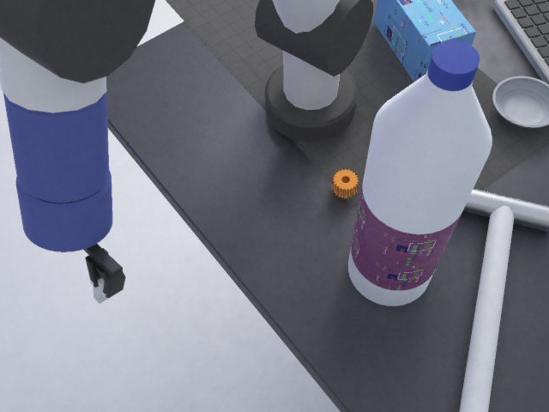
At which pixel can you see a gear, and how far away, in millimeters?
(345, 184), 693 millimeters

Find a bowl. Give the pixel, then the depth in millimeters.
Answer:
(527, 102), 767 millimeters

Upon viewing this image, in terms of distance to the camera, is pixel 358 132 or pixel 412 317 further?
pixel 358 132

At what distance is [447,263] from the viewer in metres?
0.659

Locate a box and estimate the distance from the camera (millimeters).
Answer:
[420,29], 740 millimeters

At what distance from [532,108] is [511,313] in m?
0.278

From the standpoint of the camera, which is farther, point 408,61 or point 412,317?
point 408,61

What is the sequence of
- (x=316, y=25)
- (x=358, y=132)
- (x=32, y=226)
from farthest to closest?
(x=358, y=132), (x=316, y=25), (x=32, y=226)

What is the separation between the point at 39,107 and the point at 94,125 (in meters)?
0.039

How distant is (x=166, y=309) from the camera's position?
4.641 feet

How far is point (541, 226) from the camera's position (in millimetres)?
662

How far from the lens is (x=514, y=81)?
30.32 inches

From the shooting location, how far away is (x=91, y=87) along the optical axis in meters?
0.382

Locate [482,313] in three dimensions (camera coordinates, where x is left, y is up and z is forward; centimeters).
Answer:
(-20.5, -10.6, 60.4)

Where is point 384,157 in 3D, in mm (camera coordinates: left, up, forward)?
(-81, 36, 448)

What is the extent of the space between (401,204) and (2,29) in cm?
30.1

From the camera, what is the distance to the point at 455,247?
669mm

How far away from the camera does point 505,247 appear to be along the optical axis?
0.640 m

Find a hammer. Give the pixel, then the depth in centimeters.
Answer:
[495,285], 61.7 centimeters

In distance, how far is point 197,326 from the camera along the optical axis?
4.564 feet

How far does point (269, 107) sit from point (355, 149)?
116 mm
